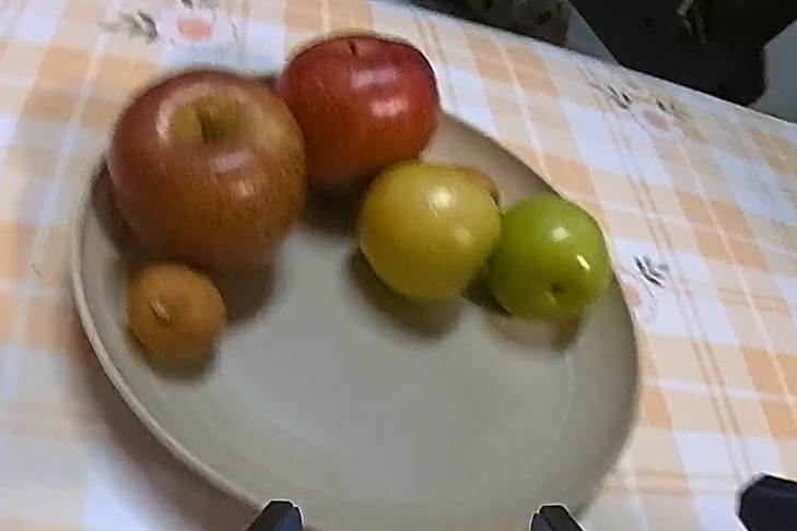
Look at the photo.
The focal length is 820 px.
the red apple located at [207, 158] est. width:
58 millimetres.
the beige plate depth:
259 millimetres.
